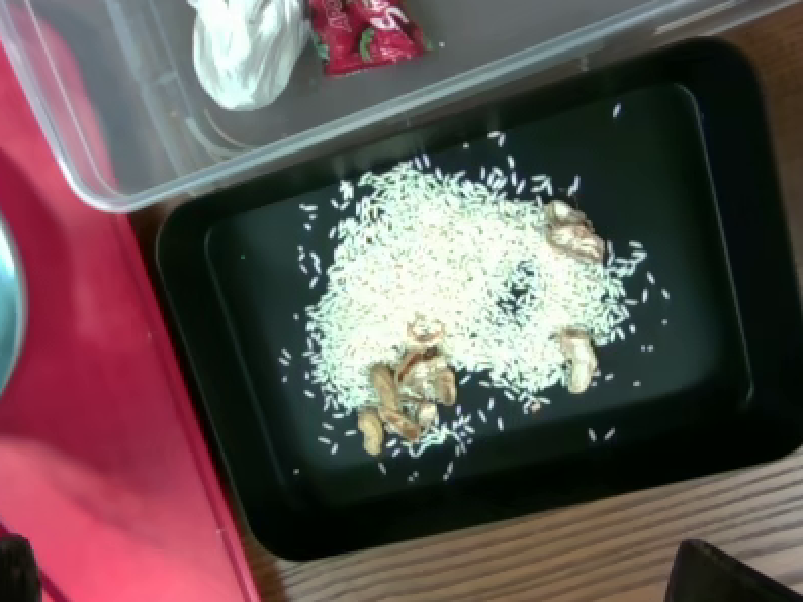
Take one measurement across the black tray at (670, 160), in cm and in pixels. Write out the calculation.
Real size ≈ 27.6 cm
Edges: (186, 372), (788, 238)
Apparent size = √((788 − 186)² + (372 − 238)²) = 617 px
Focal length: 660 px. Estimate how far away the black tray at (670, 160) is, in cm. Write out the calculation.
Depth = focal length × real size / apparent size = 660 × 27.6 / 617 = 29.5 cm
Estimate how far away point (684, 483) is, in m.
0.335
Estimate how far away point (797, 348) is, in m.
0.288
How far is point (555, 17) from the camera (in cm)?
29.8
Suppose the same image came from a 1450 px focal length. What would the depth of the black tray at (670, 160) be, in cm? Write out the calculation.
Depth = focal length × real size / apparent size = 1450 × 27.6 / 617 = 64.9 cm
